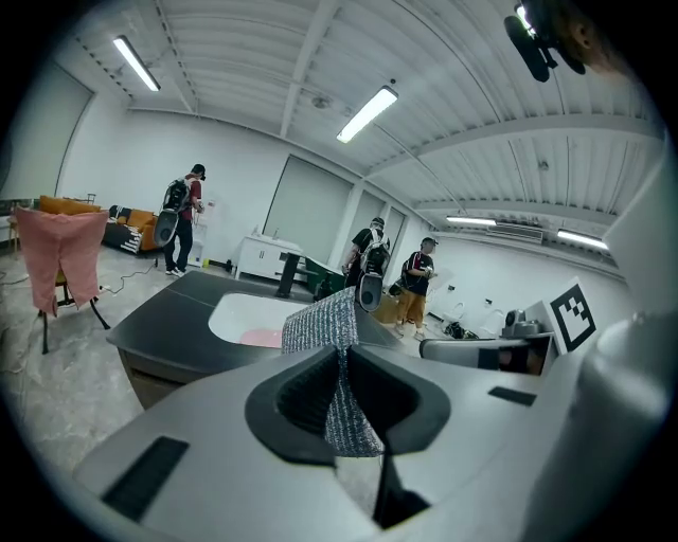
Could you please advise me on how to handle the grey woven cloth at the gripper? Hold it gently but firmly, and move it slowly so that it doesn't snag or slip.
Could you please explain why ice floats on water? Ice floats because water expands as it freezes, making ice less dense than liquid water.
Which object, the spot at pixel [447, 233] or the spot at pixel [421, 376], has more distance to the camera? The spot at pixel [447, 233]
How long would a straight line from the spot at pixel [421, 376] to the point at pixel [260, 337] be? 0.41 m
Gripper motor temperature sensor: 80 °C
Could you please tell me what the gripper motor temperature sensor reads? It reads 80 °C.
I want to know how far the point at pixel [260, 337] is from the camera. 0.37 m
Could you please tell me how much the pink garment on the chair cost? Sorry, the photo can't tell me its price.
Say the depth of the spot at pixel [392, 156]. 2.43 m
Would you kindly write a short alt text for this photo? A fisheye view of a gripper with a grey textured cloth in a bright white room, with people standing in the background.
